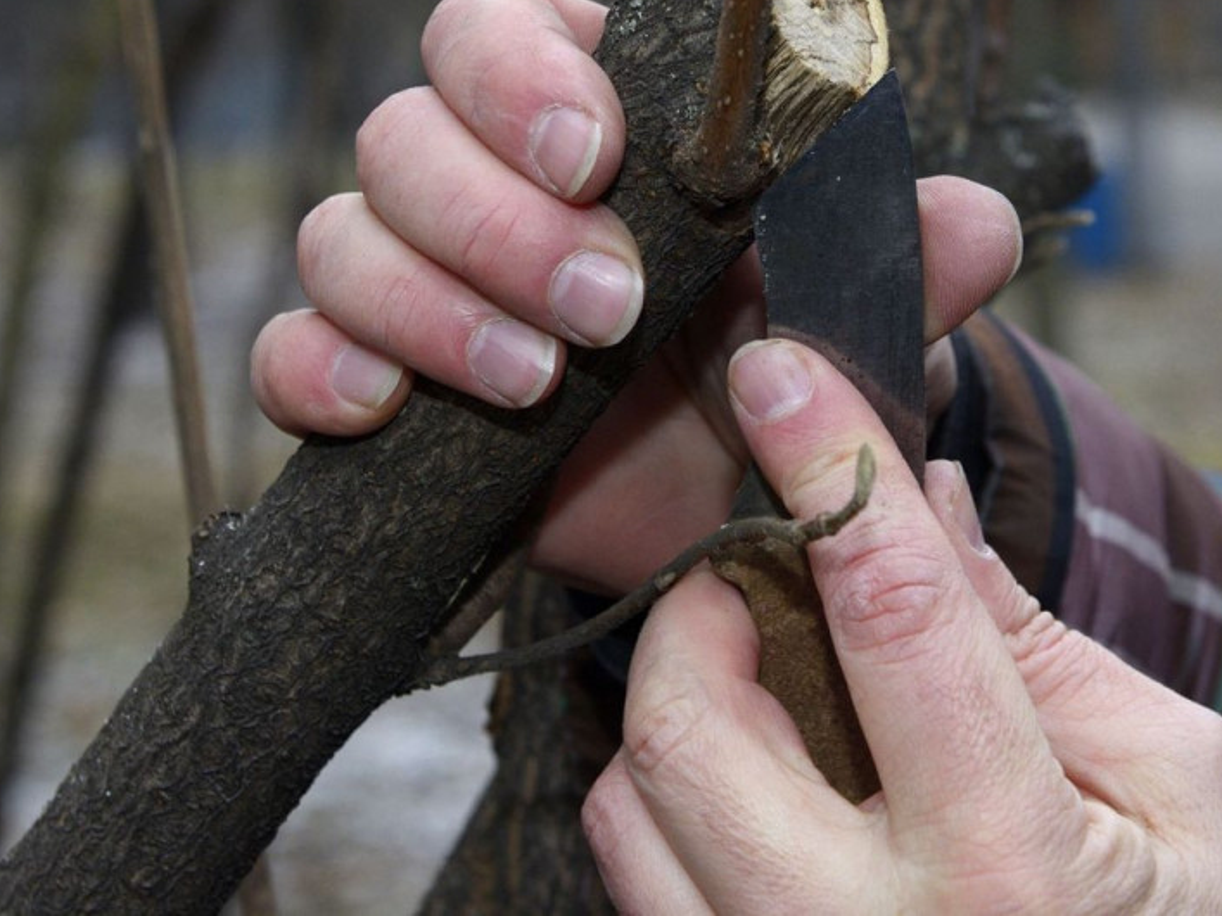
Question: Which one's further back, the surface at x=946, y=140 or the knife?
Answer: the surface at x=946, y=140

Question: How far is the thick tree branch located at x=370, y=536 from where the picture was taken in inches?
Answer: 16.9 in

Question: how far away is the thin twig located at x=664, y=581 from the camera in this shot
Use inches.
Answer: 17.2 in

Question: How far away from the viewer does the surface at x=576, y=370 sit in inches?
Answer: 16.9 in

Question: I want to know how far the surface at x=569, y=113 is from the camera. Use inches.
Answer: 16.1 in

Question: What's the depth to the surface at x=394, y=531 in inches?
Answer: 16.8 in

